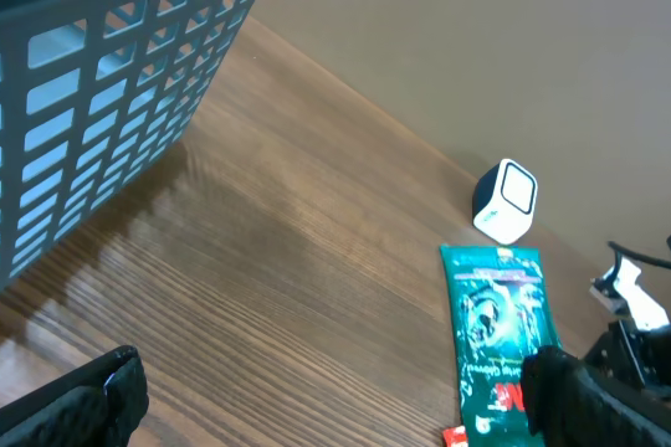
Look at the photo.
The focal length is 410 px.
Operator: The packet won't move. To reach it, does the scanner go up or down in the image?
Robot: down
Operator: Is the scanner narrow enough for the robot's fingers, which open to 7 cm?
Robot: no
